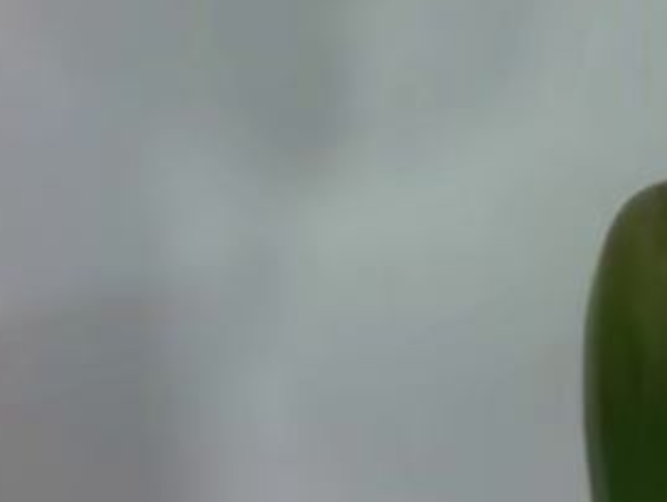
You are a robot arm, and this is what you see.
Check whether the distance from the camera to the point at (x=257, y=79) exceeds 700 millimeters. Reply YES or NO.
NO
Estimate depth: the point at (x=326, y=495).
Roughly 280 millimeters.
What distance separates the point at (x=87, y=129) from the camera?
Depth: 321 millimeters.
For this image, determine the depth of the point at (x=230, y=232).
302 millimeters, roughly.
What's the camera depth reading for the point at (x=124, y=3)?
That's 324 millimeters.
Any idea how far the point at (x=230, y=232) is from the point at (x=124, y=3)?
I get 59 millimeters.
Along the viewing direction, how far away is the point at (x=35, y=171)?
325 millimeters, roughly.
